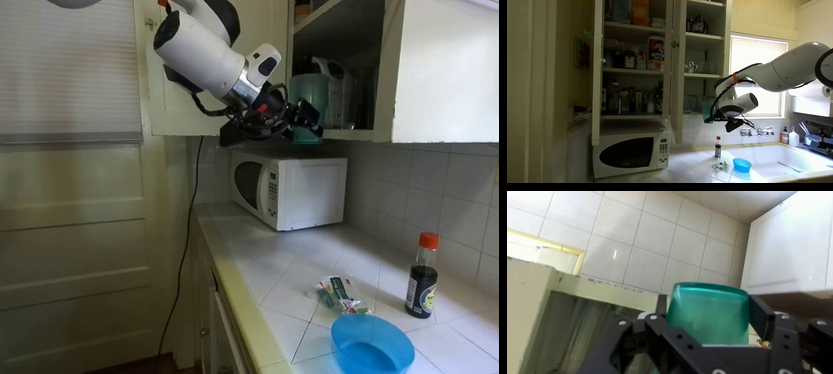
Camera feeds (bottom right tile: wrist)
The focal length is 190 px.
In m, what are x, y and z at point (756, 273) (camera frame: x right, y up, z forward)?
(0.233, 0.026, 0.513)

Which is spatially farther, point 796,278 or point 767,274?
point 767,274

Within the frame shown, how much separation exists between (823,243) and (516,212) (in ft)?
2.177

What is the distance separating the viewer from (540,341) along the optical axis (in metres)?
0.267

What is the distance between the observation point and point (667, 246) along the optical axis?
0.563 m

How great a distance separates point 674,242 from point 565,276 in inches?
16.18

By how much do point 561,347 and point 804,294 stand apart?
44.6cm

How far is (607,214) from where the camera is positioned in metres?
0.512

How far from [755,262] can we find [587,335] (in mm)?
463

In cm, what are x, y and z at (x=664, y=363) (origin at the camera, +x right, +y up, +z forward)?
(-0.4, -4.4, 10.3)

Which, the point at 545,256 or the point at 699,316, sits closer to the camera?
the point at 699,316

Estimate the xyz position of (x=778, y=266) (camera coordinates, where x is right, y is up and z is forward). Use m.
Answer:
(0.250, 0.040, 0.435)

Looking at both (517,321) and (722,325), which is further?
(517,321)

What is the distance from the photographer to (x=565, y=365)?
0.923 feet

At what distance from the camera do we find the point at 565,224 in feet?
1.566

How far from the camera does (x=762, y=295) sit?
48.0 centimetres

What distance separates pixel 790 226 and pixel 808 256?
0.102 meters

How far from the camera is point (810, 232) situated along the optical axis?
37.8 cm

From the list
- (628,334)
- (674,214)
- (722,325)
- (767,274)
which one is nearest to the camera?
(628,334)

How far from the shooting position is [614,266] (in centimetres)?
51.1

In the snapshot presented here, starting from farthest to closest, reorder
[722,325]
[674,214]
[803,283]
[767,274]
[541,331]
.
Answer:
[674,214] → [767,274] → [803,283] → [541,331] → [722,325]

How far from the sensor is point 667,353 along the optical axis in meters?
0.099

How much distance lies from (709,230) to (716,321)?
0.536 meters
